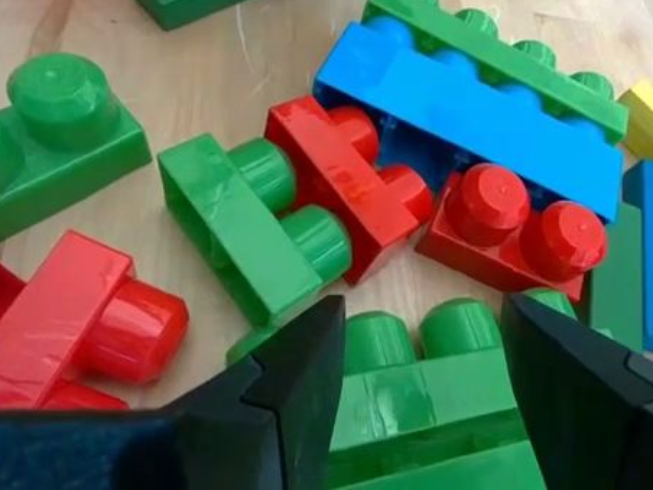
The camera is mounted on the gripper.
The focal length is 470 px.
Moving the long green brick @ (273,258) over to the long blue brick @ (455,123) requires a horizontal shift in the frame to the right.
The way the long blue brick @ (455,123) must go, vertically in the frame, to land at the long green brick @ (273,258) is down.
